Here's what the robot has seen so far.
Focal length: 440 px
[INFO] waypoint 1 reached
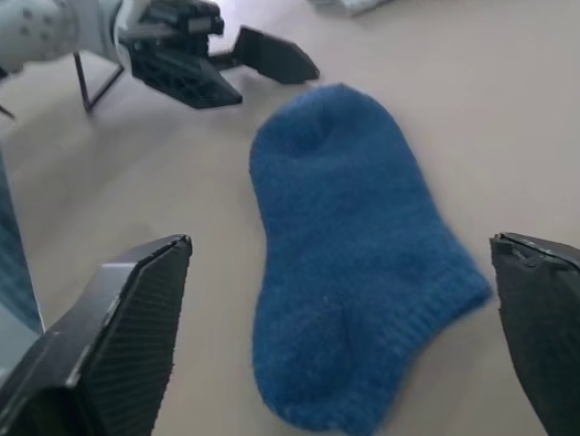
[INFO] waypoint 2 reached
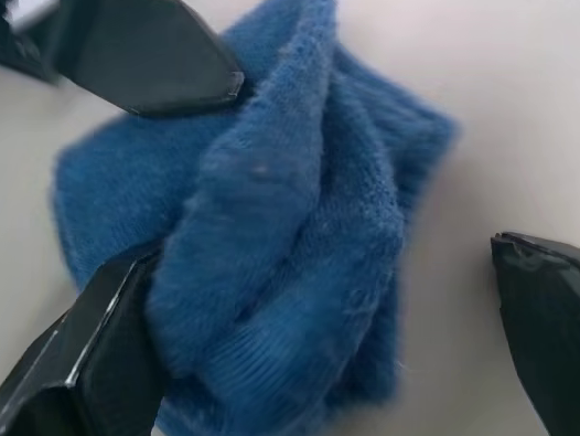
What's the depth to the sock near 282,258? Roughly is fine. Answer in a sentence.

I'd estimate 8 cm.

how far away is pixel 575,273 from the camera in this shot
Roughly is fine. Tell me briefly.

Roughly 7 cm from the viewpoint.

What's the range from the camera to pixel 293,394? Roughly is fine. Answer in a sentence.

It's 8 cm away.

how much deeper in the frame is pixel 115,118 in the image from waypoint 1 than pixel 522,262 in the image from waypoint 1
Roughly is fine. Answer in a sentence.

Pixel 115,118 in the image from waypoint 1 sits 28 cm further back.

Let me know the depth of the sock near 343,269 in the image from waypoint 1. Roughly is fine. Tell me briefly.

18 cm, roughly.

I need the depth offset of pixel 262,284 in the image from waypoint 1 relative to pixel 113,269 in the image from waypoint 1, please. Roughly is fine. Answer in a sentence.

That's about 12 cm.

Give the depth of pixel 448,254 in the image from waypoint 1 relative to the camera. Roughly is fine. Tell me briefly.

Depth: 16 cm.

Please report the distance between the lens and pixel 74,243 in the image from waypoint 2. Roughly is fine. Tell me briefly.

About 10 cm.

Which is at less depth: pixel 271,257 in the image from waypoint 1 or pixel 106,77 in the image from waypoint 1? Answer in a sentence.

Pretty sure it's pixel 271,257 in the image from waypoint 1.

